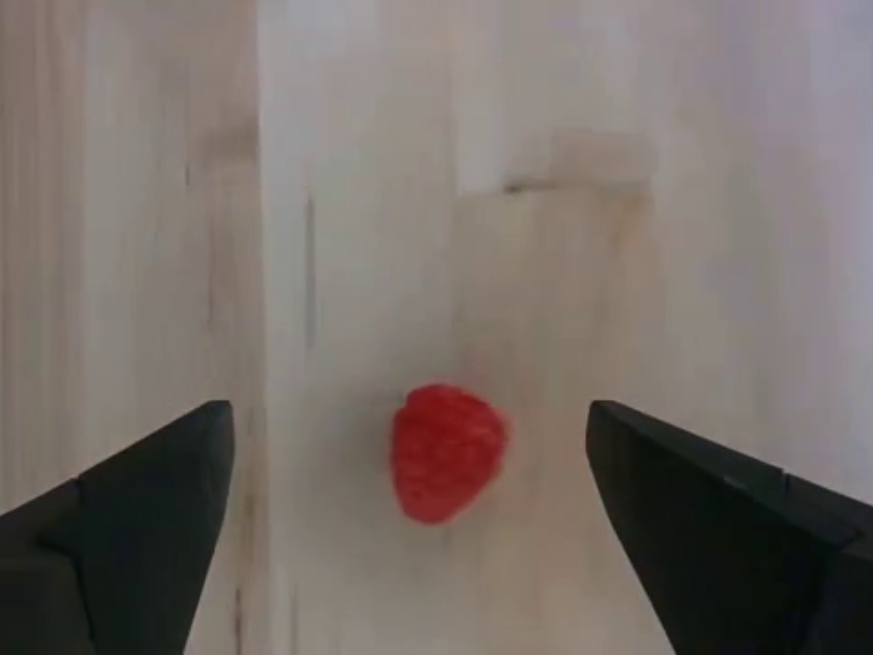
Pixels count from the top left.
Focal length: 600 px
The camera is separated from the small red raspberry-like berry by eleven centimetres.
